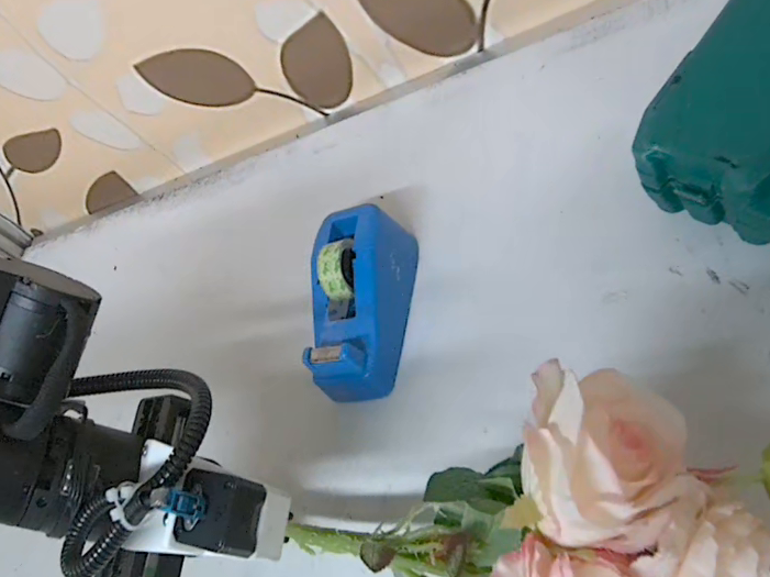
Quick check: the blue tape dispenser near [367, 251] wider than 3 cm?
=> yes
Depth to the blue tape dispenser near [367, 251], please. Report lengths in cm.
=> about 48.2 cm
